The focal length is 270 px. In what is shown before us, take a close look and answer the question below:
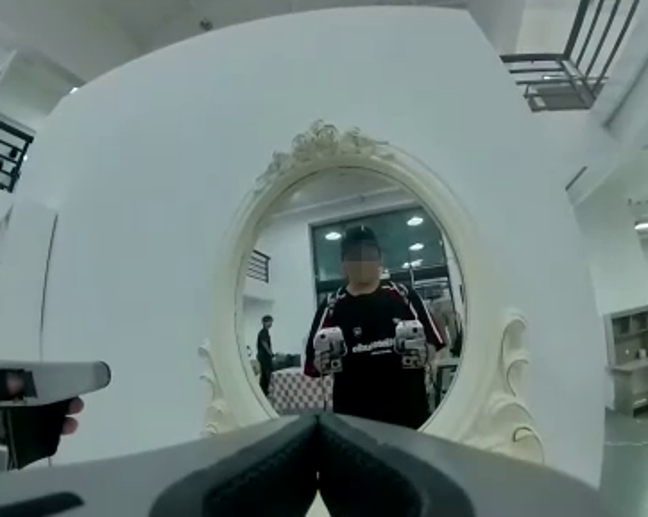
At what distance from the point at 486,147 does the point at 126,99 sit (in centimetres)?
153.4

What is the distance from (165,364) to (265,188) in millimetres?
468

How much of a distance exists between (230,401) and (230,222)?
1.246 feet

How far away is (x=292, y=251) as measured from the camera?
58.5 cm

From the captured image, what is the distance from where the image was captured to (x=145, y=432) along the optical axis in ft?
1.721

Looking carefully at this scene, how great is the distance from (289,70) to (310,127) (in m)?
0.285

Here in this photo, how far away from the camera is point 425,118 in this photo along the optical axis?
52.0 cm

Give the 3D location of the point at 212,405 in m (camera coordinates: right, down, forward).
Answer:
(-0.233, 0.300, 0.484)

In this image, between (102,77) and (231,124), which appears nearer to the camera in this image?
(231,124)

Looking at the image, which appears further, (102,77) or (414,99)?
(102,77)

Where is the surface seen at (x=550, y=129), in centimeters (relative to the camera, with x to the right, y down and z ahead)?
(47.4, -28.3, 45.1)

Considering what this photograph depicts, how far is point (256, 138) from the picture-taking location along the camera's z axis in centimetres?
62.6

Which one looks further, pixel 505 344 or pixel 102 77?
pixel 102 77

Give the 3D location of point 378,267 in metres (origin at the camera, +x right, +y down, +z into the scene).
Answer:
(0.105, 0.016, 0.512)

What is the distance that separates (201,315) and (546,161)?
784 millimetres

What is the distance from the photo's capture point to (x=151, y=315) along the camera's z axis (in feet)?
1.970

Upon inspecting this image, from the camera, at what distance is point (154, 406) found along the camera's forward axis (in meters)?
0.534

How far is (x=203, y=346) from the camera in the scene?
1.705 feet

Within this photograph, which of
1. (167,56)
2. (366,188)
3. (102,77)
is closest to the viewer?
(366,188)

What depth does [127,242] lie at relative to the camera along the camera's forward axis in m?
0.702

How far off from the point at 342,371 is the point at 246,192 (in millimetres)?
435

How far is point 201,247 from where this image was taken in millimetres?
592

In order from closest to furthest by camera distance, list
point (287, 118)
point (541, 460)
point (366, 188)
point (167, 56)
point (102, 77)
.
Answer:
point (541, 460) → point (366, 188) → point (287, 118) → point (167, 56) → point (102, 77)
